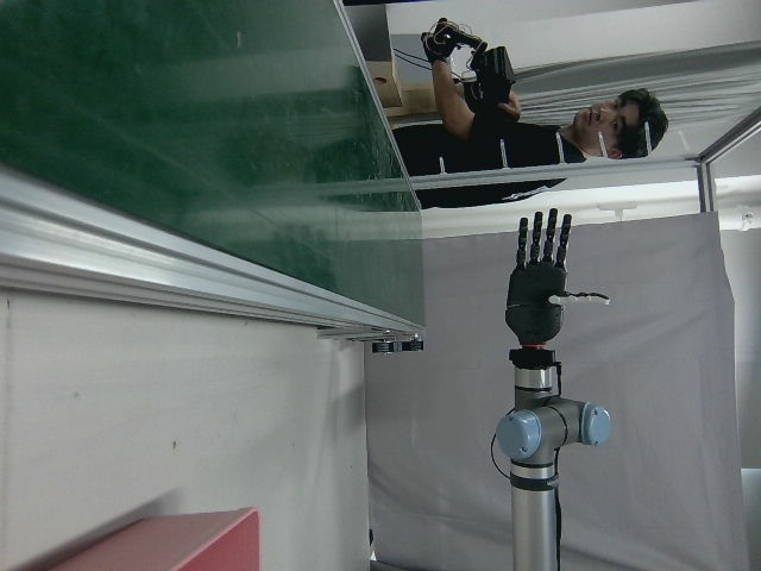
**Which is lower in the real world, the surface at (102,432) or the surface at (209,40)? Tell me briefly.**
The surface at (102,432) is lower.

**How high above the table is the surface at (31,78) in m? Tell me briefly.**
It's 0.206 metres up.

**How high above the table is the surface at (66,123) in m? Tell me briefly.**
It's 0.206 metres up.

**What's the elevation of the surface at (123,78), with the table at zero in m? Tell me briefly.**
Its height is 0.206 metres.

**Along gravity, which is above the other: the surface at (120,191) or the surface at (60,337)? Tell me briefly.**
The surface at (120,191) is higher.

